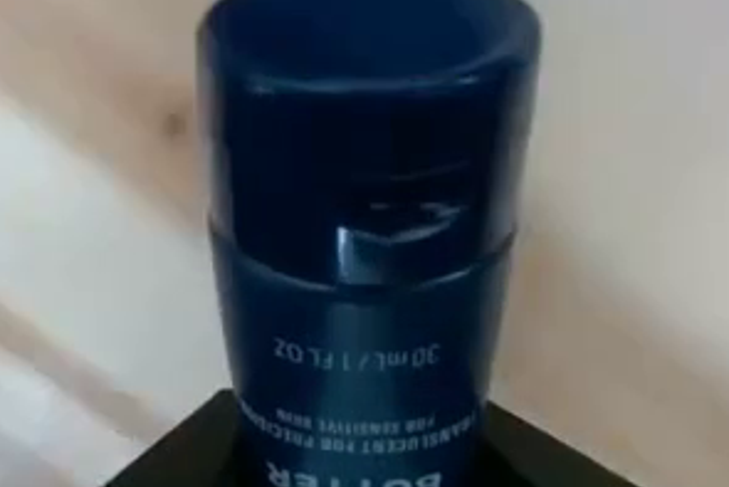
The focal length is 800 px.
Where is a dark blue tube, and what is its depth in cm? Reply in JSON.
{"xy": [366, 60], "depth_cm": 6.4}
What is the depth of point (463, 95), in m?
0.06
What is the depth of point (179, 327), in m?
0.16
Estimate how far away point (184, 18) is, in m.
0.14
